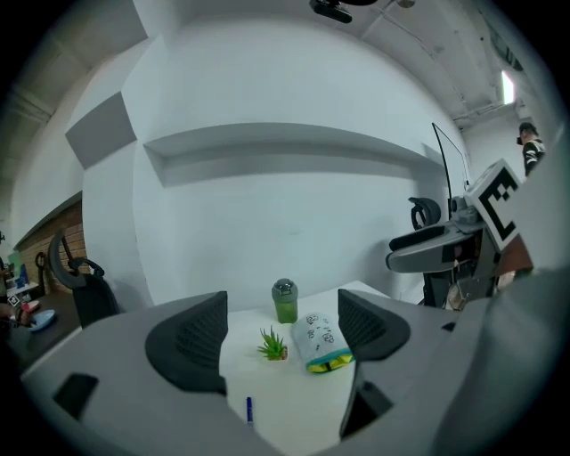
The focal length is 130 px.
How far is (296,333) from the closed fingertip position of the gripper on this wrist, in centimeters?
34.4

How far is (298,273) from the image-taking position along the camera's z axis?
2.094ft

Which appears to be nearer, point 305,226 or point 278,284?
point 278,284

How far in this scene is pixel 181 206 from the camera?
1.666ft

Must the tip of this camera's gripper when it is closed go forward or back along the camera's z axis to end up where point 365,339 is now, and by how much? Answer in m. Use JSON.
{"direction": "back", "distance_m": 0.057}

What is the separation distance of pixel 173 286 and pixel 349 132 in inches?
41.03

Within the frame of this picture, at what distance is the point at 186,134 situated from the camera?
374 mm

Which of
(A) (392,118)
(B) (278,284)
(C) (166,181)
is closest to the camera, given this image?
(B) (278,284)

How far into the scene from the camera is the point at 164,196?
1.586 ft

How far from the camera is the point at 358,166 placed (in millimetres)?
696

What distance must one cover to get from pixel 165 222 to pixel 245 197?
1.262 ft

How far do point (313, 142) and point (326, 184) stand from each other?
22.5cm

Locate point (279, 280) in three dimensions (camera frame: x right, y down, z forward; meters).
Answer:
(-0.018, 0.182, 0.430)

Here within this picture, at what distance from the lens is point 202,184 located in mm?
525

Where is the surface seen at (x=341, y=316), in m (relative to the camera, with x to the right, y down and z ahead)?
(0.040, 0.063, 0.080)

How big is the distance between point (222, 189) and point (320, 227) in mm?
491

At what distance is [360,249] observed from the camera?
71.7cm

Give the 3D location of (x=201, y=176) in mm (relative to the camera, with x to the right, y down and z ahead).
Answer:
(-366, -221, 522)

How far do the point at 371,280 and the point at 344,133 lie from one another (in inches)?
34.43

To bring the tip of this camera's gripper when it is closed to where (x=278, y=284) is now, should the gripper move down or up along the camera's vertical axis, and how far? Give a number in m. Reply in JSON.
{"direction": "down", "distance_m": 0.135}

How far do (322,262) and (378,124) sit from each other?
81.6 cm

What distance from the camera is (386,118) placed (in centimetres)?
55.8

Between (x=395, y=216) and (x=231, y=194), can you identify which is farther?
(x=395, y=216)

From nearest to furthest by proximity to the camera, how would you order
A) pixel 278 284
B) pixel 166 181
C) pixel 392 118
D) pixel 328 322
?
pixel 328 322 < pixel 278 284 < pixel 166 181 < pixel 392 118

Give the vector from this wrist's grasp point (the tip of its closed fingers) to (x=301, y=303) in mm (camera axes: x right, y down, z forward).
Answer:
(64, 272, 411)

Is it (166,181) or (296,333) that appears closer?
(296,333)

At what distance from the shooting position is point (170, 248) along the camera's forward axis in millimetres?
496
